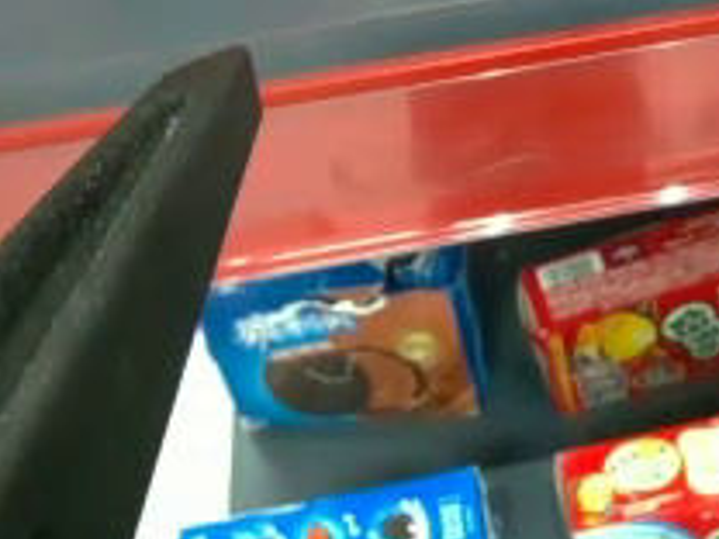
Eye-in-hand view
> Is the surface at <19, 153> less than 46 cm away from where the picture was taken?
Yep.
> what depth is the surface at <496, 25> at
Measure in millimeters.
221 mm.
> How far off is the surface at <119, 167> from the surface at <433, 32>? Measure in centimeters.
12.3 cm.
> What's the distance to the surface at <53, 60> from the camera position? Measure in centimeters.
23.1 cm.
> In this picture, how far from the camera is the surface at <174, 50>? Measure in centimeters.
22.6 cm.
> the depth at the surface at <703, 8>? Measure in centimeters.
21.6 cm.
